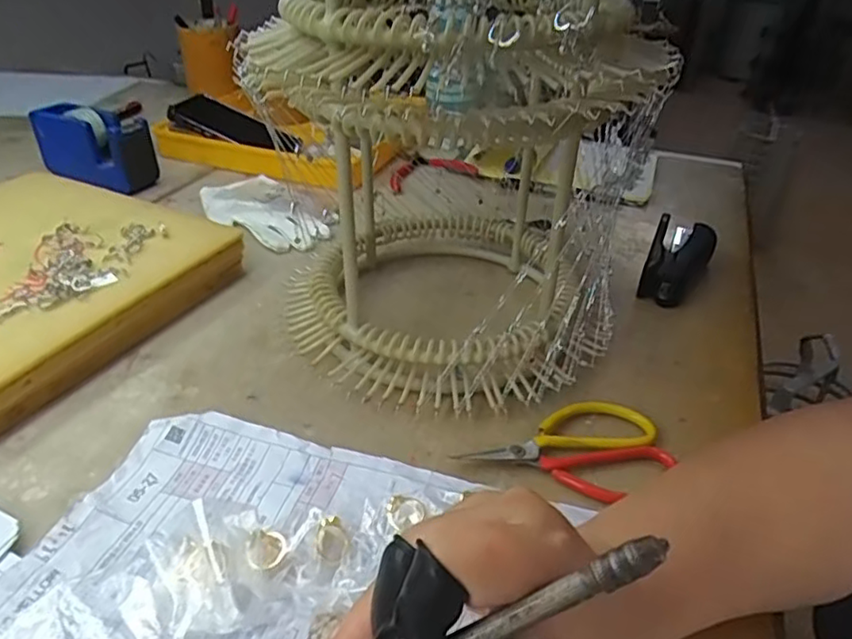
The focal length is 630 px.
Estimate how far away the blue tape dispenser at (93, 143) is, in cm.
68.0
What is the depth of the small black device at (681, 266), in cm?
55.0
